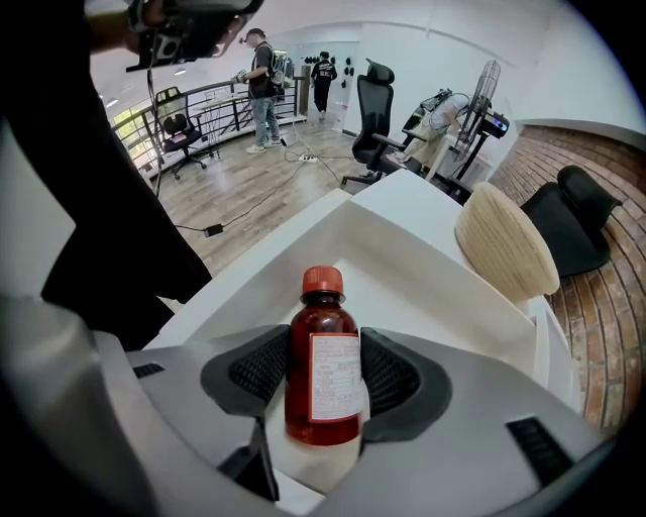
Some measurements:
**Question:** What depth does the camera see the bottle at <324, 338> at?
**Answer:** Looks like 8 cm.

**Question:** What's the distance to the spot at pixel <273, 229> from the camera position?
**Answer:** Roughly 113 cm from the viewpoint.

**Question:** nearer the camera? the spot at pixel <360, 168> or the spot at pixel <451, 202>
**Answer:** The spot at pixel <451, 202>, it seems.

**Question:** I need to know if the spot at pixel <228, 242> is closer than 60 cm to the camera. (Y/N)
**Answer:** N

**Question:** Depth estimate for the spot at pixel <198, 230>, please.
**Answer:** 105 cm or so.

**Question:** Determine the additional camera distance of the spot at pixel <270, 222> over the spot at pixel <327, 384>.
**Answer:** The gap is 109 cm.

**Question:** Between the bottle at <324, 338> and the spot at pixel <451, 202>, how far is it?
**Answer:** Roughly 39 cm.

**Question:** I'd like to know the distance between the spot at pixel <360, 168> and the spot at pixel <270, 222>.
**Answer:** Just about 139 cm.

